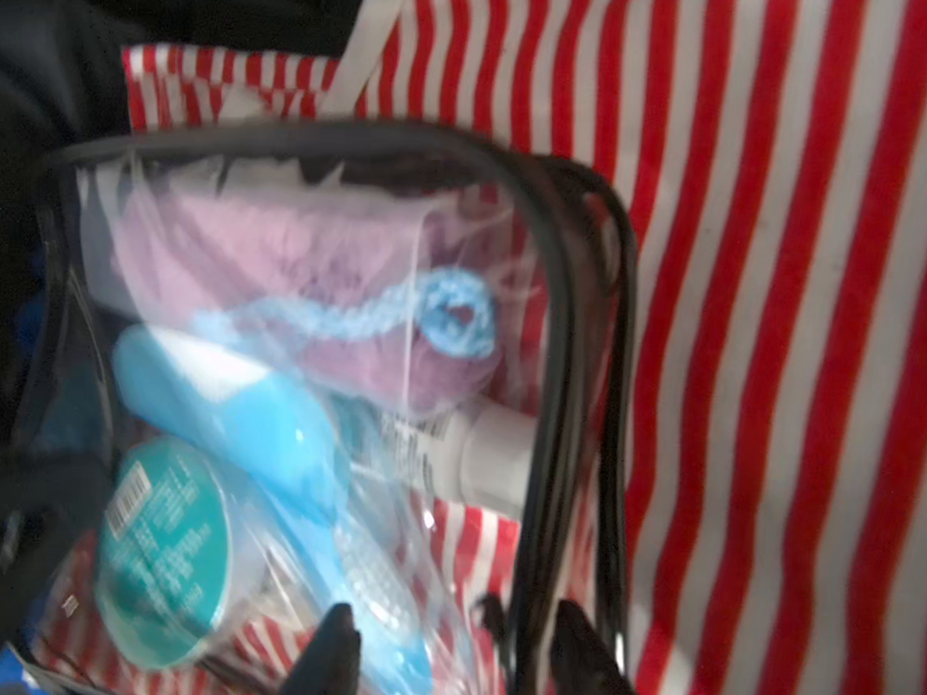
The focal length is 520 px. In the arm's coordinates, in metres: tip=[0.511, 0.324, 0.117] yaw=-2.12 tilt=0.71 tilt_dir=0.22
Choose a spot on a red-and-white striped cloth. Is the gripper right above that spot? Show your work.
Red-and-white striped cloth: pixel (857, 235)
Where the gripper would land: (529, 546)
Gap right in the image ≈ 0.066 m
Gap up in the image ≈ 0.067 m
Image right, in the arm's axes = (cos(yaw), sin(yaw)) = (cos(-2.12), sin(-2.12)) = (-0.522, -0.853)
Image up, in the arm's axes = (-sin(yaw), cos(yaw)) = (0.853, -0.522)
Move = gap right · image right + gap up · image up = 0.066 · (-0.522, -0.853) + 0.067 · (0.853, -0.522) = (0.023, -0.091) m
Target = tip + move = (0.511, 0.324) + (0.023, -0.091) = (0.534, 0.233) m
Distance to move = √(0.023² + (-0.091)²) = 0.094 m
Lined up (within 0.02 m)? 0.094 ≥ 0.02, so no
